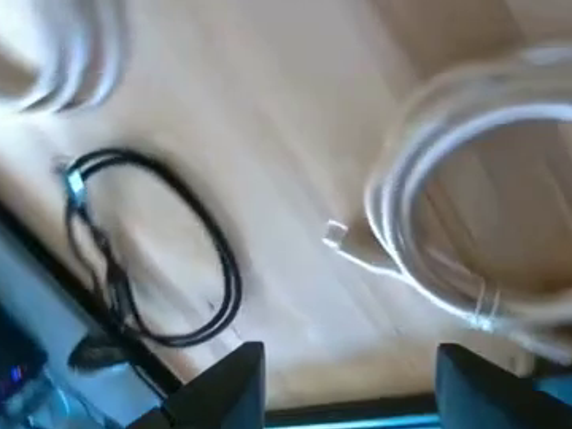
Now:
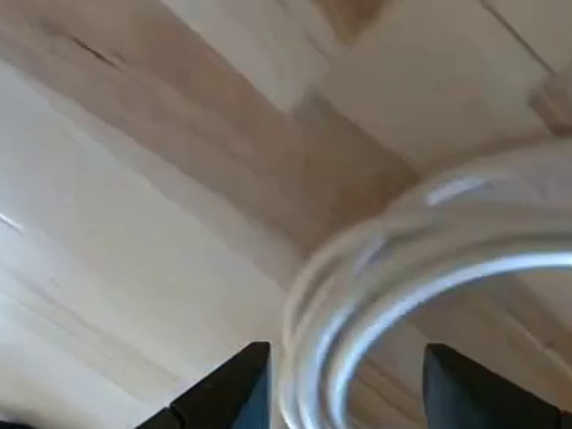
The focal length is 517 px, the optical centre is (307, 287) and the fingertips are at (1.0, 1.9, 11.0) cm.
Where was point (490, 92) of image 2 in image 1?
out of view
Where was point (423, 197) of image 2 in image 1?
[522, 55]
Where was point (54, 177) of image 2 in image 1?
out of view
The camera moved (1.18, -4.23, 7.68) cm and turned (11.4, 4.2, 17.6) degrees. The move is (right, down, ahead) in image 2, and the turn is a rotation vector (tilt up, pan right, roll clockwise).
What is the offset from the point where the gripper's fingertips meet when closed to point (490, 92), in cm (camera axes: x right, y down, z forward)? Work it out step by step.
In image 1: out of view, so can't triangulate
Depth ≈ 12.4 cm
Right of the camera = (x - centre x) * depth / focal length = (490 - 307) * 12.4 / 517 = 4.4 cm
Down from the camera = (y - centre y) * depth / focal length = (92 - 287) * 12.4 / 517 = -4.7 cm
Offset = (right, down, depth) - fingertips = (4.4, -4.7, 12.4) - (1.0, 1.9, 11.0) = (3.4, -6.6, 1.4) cm
Between the fingers? no
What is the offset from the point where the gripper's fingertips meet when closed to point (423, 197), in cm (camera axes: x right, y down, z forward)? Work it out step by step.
In image 1: (522, 55)
Lens distortion: small
Corrected for the turn = (522, 55) rotated by (-11.4, -4.2, -17.6) degrees = (408, 130)
Disparity in y = 130 - 197 = -67 px
Pixels from centre = 130 - 287 = -157 px
Depth = (focal length * move down - pixels from centre * move ahead) / disparity = (517 * (-4.23) - (-157) * 7.68) / (-67) = (-2186.91 - (-1205.76)) / (-67) = -981.15 / (-67) = 14.6 cm
Right of the camera = (x - centre x) * depth / focal length = (423 - 307) * 14.6 / 517 = 3.3 cm
Down from the camera = (y - centre y) * depth / focal length = (197 - 287) * 14.6 / 517 = -2.5 cm
Offset = (right, down, depth) - fingertips = (3.3, -2.5, 14.6) - (1.0, 1.9, 11.0) = (2.3, -4.4, 3.6) cm
Between the fingers? no
